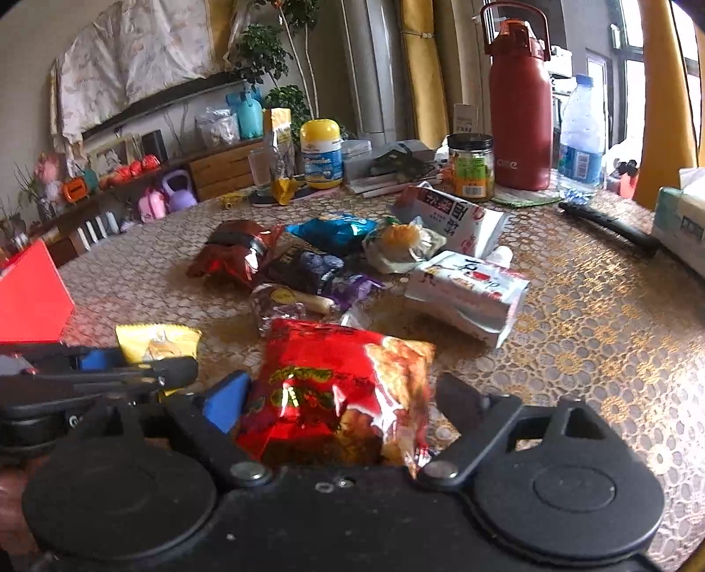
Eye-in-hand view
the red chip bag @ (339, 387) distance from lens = 4.8 inches
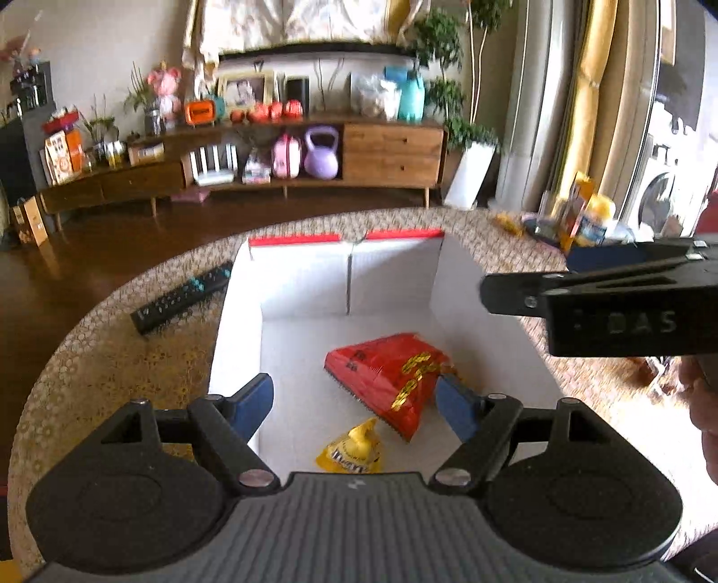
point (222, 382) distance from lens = 7.7 inches
